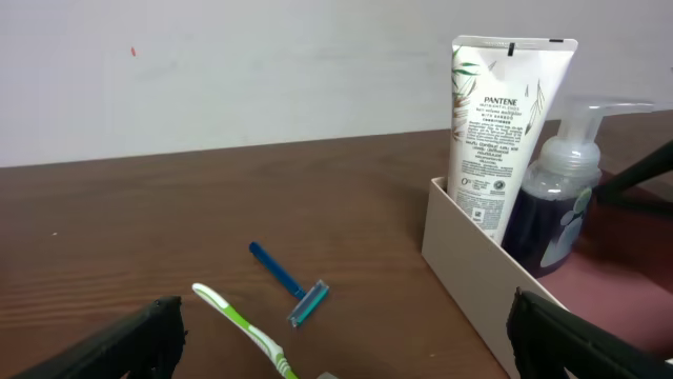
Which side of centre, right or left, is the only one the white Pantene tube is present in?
Right

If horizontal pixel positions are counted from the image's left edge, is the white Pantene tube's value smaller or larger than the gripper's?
Larger

